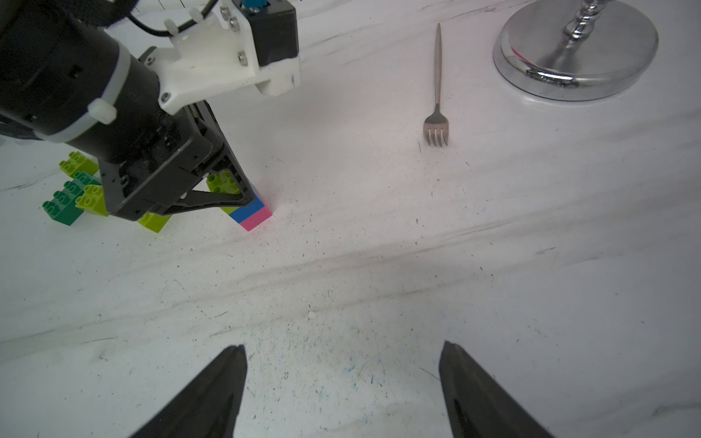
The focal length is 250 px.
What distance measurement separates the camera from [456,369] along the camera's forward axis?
86mm

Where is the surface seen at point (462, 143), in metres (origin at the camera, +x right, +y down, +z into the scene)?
(0.135, -0.078, 0.272)

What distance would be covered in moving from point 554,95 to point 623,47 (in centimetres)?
7.7

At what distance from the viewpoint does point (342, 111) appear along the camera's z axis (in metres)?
0.324

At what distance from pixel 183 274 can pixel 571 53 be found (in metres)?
0.475

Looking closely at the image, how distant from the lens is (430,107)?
30.1cm

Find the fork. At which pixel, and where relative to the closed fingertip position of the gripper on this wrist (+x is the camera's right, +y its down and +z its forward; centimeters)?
[435,130], offset (10.7, -14.4, 18.2)

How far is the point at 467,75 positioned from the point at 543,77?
0.259 ft

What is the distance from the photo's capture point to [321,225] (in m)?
0.259

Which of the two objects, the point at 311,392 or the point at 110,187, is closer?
the point at 110,187

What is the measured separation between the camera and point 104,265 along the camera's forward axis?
28.6cm

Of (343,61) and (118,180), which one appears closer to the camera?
(118,180)

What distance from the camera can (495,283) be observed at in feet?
0.683

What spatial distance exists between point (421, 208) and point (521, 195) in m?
0.094

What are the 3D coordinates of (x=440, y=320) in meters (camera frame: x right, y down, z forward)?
(0.083, 0.078, 0.204)

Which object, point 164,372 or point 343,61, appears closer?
point 164,372

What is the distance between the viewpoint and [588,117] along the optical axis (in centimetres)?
25.8

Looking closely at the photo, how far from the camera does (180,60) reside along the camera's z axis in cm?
14.7
